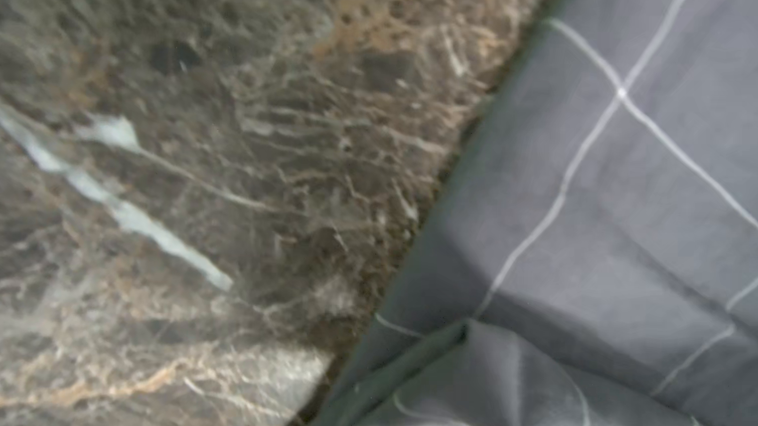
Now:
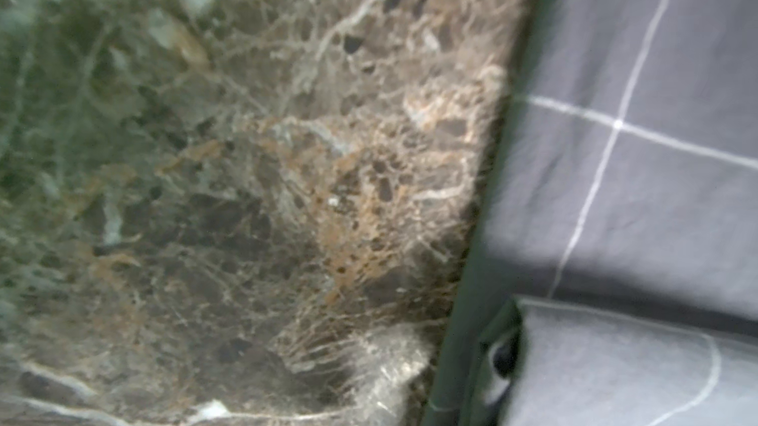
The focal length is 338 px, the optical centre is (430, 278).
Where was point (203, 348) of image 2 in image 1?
[134, 33]
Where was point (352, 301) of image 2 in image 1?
[345, 69]
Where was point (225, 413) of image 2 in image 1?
[132, 144]
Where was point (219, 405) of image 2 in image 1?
[128, 129]
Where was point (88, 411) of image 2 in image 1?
out of view
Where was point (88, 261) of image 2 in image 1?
out of view
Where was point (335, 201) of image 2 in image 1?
out of view
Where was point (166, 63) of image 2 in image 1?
out of view
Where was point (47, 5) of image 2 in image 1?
out of view
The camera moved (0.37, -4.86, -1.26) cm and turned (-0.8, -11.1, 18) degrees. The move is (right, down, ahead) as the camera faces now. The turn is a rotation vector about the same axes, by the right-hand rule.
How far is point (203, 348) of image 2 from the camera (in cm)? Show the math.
Match in image 1: (134, 33)
Lens distortion: small, but non-square pixels can throw off triangulation
Estimated depth ≈ 9.5 cm
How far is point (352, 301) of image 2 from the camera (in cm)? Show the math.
Match in image 1: (345, 69)
Lens distortion: small, but non-square pixels can throw off triangulation
Estimated depth ≈ 9.8 cm
